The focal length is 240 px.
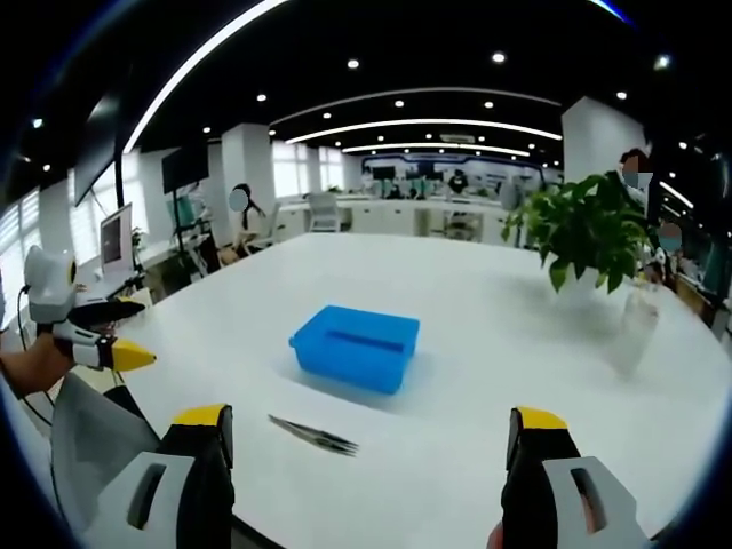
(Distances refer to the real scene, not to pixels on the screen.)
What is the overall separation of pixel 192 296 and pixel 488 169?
5820mm

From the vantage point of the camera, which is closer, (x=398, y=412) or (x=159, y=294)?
(x=398, y=412)

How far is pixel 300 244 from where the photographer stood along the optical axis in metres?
1.087

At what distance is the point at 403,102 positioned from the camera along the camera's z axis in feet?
10.165

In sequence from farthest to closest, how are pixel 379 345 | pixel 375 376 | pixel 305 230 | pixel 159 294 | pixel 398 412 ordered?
pixel 305 230
pixel 159 294
pixel 379 345
pixel 375 376
pixel 398 412

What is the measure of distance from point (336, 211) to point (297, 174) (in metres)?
3.148

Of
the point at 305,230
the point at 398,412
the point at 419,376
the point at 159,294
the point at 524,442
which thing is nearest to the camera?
the point at 524,442

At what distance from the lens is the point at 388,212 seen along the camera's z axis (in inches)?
106.54

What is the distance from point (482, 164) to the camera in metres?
4.488

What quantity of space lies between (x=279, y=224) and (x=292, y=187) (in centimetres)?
238.2

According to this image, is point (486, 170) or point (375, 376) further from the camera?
point (486, 170)

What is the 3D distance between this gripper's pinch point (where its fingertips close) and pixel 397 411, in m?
0.174

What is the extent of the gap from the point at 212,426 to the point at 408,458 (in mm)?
216

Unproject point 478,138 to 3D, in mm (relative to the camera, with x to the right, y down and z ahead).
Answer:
(2515, -3549, 4279)

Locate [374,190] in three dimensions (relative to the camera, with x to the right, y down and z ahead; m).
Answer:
(0.139, -2.384, 5.209)

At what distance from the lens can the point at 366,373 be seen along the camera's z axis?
11.80 inches

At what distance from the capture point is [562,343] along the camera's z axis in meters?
0.348

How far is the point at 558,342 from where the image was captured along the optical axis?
0.354 meters

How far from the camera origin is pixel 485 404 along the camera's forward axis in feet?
0.878

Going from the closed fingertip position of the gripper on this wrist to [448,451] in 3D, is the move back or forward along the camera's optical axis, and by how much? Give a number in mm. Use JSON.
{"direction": "forward", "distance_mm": 89}

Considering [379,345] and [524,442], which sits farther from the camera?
[379,345]

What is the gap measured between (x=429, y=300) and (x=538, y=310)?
10.55 inches

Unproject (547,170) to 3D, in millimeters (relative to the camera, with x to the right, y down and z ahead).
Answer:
(3977, -2745, 3766)

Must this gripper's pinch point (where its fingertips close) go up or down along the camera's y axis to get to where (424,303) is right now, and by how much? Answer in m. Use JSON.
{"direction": "up", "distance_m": 0.041}

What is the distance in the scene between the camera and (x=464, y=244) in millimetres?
993

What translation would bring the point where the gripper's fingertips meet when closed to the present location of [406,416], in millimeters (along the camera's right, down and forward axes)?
(42, 88, 141)

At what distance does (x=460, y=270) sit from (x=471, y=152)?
5.364 m
